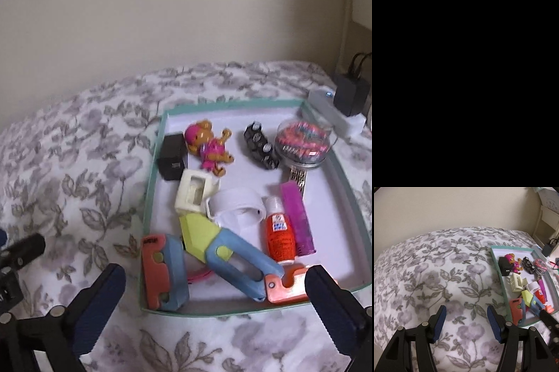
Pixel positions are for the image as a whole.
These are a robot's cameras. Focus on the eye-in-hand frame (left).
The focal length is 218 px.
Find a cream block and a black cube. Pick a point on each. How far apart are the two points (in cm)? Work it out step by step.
Cream block: at (193, 193), depth ≈ 23.3 cm
Black cube: at (170, 162), depth ≈ 24.9 cm
Offset across the image ≈ 4.8 cm
Depth offset = 24.9 - 23.3 = 1.6 cm
Distance = sqrt(offset across the image^2 + depth offset^2) = sqrt(4.8^2 + 1.6^2) = 5.1 cm
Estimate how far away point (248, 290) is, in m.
0.176
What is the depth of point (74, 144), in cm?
36.0
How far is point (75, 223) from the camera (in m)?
0.259
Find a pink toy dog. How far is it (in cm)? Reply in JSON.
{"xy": [207, 146], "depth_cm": 26.4}
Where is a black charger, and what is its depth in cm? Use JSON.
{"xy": [349, 94], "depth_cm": 25.3}
